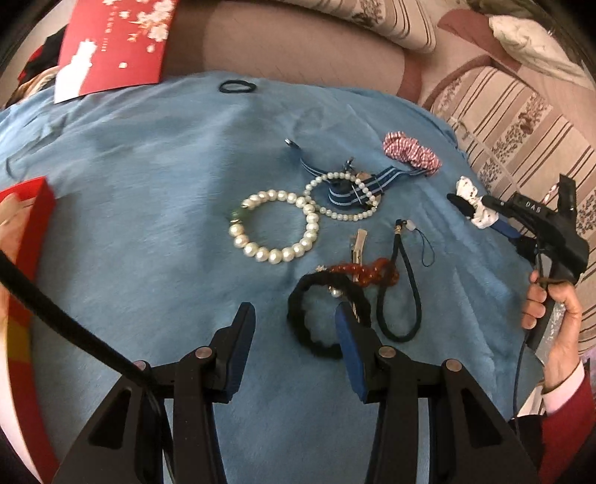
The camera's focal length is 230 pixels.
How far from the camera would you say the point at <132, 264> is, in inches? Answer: Its depth is about 4.8 inches.
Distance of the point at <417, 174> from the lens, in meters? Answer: Looks like 0.253 meters.
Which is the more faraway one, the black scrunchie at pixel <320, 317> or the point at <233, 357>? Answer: The black scrunchie at pixel <320, 317>.
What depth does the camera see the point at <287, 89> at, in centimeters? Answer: Approximately 32.5 centimeters.
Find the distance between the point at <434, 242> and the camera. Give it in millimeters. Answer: Somewhere near 220 millimeters.
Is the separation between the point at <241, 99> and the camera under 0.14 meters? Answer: Nope
